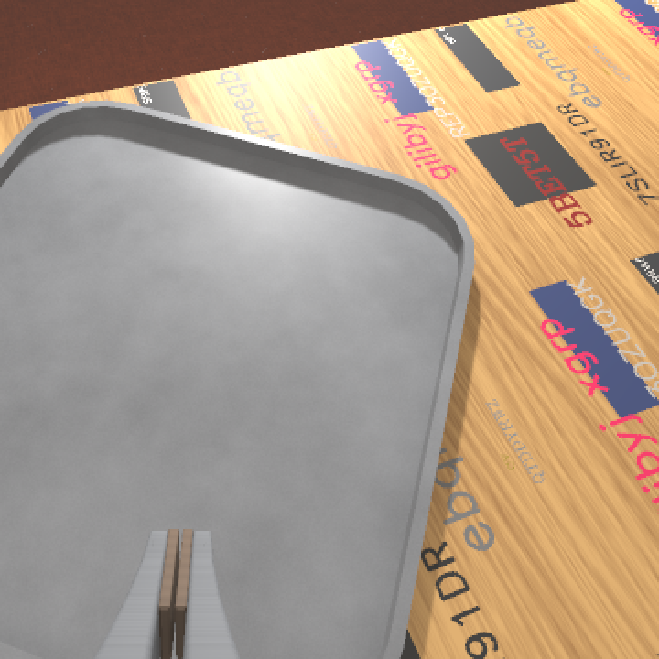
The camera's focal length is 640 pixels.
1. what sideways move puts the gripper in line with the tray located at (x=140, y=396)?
3 cm left
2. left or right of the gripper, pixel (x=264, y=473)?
right
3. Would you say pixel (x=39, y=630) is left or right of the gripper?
left
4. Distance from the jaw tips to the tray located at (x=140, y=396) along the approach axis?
13 cm
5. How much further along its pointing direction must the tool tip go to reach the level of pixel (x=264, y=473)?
10 cm
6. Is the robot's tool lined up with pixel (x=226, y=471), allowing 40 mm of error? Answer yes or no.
no
